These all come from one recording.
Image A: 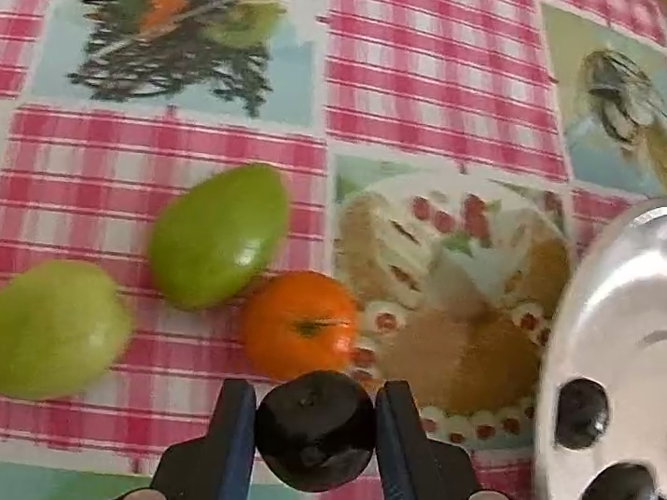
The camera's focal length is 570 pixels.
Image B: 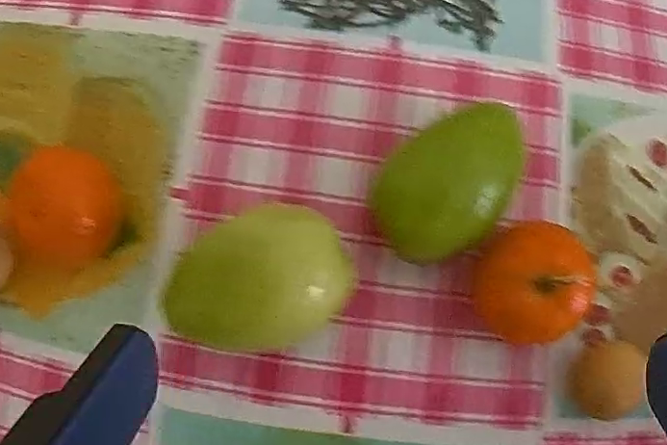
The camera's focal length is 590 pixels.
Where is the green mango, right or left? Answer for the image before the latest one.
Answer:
left
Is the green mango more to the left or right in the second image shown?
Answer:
right
